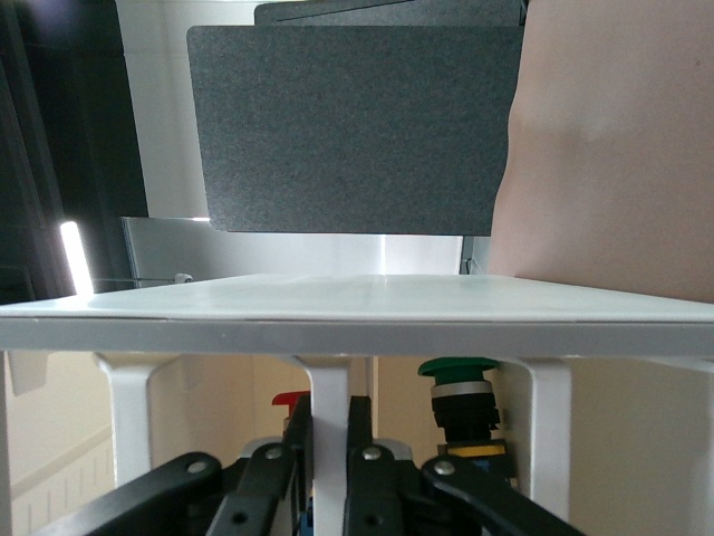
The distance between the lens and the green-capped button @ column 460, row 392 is 19.3 cm.
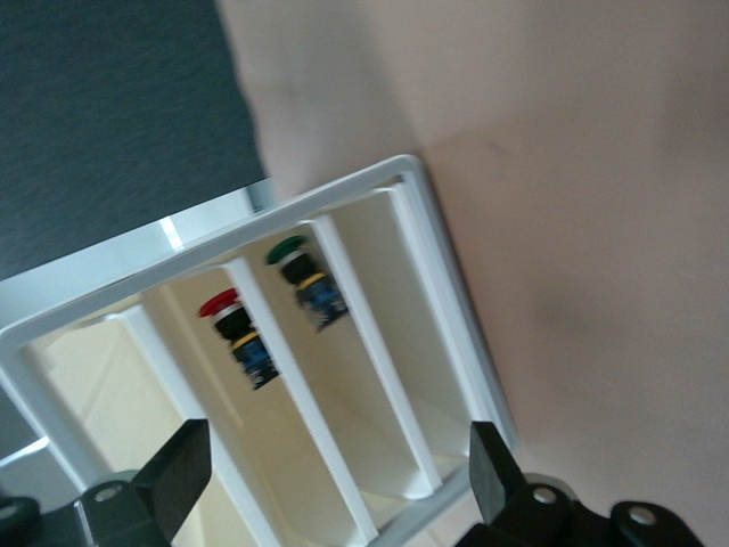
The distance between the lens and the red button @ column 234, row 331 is 33.1 cm.
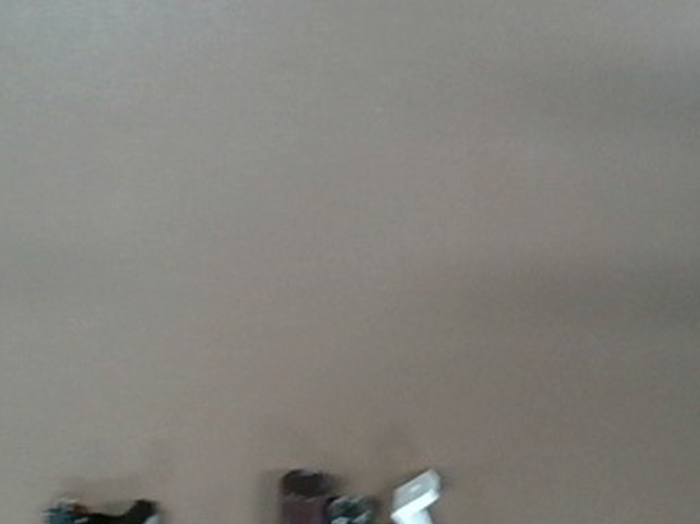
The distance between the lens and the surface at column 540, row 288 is 45.6 cm.
